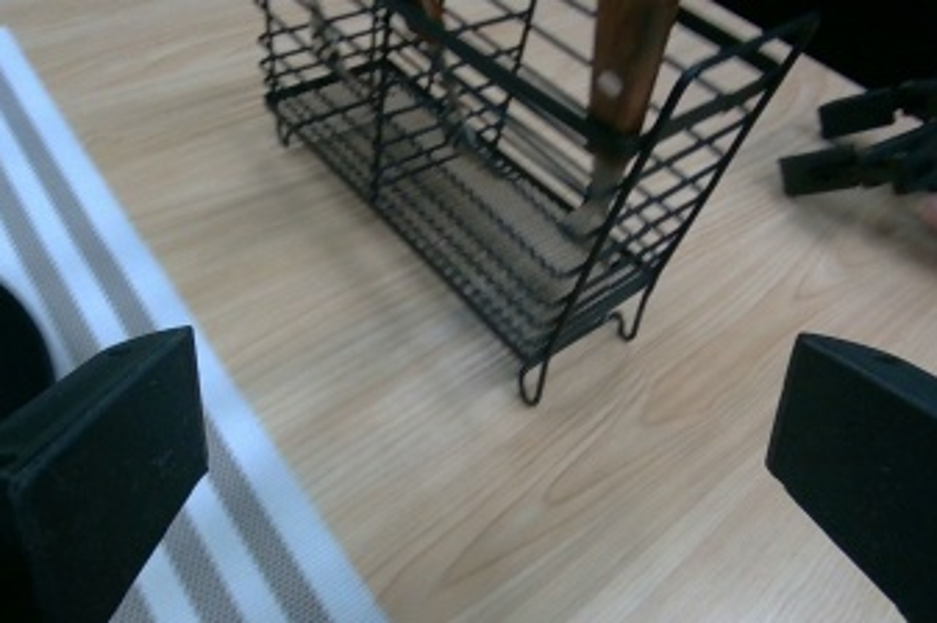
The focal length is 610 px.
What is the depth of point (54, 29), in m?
0.37
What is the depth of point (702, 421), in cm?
25.8
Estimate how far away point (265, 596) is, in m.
0.20
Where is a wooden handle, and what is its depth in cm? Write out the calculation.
Location: (632, 45)
Endpoints: (592, 61), (658, 67)
Size in pixels = sqrt((658 - 592)**2 + (67 - 61)**2) = 66 px
Physical size ~ 1.4 cm
Depth = focal length * physical size / size in pixels = 610 * 1.4 / 66 = 12.9 cm
